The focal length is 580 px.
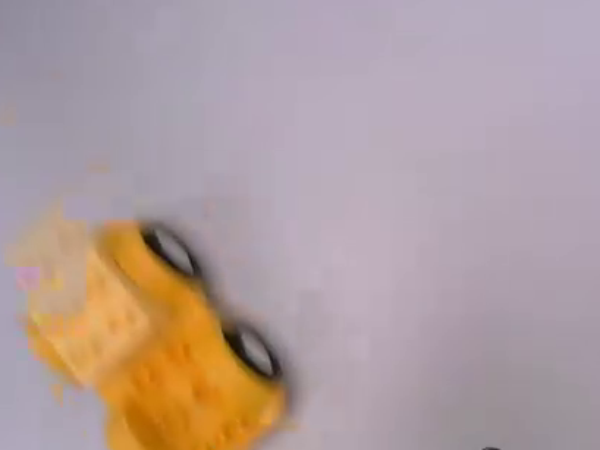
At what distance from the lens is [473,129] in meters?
0.210

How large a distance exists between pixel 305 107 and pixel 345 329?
0.283 feet

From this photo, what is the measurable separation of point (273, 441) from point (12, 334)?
0.386 feet

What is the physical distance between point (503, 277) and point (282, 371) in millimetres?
89

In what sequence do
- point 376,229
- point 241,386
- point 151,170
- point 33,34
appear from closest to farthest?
point 241,386 < point 376,229 < point 151,170 < point 33,34

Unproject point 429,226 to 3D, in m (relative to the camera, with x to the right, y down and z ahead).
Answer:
(0.048, 0.001, 0.210)

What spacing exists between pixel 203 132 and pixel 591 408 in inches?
7.05

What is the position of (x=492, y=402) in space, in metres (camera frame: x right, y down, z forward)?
(0.069, 0.064, 0.196)

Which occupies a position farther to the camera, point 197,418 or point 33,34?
point 33,34

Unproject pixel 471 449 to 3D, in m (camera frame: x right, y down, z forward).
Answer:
(0.061, 0.081, 0.195)

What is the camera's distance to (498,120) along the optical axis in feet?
0.684

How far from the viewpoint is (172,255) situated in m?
0.210

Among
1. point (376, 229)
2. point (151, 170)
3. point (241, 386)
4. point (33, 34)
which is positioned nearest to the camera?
point (241, 386)

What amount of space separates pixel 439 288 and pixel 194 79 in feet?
0.417

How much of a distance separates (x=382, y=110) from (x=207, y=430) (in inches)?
5.20

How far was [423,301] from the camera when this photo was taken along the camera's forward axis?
20.7 cm

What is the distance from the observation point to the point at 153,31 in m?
0.248

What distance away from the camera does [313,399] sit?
0.212m

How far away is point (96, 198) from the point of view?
0.245 metres

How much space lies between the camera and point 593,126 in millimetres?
200

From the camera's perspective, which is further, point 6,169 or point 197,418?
point 6,169

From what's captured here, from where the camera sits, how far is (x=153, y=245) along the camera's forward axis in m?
0.205

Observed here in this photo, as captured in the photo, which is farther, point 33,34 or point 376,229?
point 33,34
